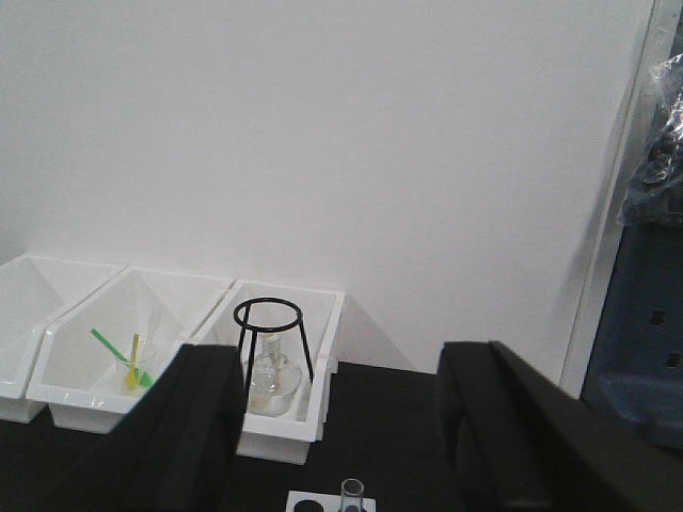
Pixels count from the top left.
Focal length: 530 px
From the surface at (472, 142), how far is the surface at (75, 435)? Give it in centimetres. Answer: 57.0
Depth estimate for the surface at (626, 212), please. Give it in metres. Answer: 0.569
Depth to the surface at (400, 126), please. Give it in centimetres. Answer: 65.5
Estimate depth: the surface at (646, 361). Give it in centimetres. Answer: 68.0
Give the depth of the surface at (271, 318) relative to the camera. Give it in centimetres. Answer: 66.3
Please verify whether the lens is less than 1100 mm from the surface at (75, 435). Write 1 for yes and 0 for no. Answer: 1
